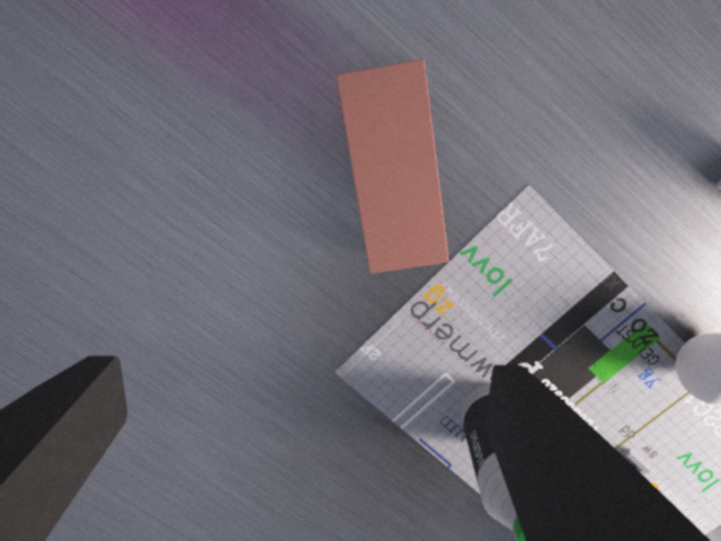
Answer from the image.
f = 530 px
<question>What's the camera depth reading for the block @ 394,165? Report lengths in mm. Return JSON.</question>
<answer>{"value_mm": 359}</answer>
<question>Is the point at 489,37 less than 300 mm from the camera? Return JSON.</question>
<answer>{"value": false}</answer>
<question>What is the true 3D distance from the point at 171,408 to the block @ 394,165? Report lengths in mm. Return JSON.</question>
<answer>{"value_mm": 302}</answer>
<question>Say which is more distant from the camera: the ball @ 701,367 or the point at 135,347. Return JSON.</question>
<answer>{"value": "point at 135,347"}</answer>
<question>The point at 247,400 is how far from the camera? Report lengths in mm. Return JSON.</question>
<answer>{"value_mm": 475}</answer>
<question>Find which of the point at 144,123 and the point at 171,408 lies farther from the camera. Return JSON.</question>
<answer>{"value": "point at 171,408"}</answer>
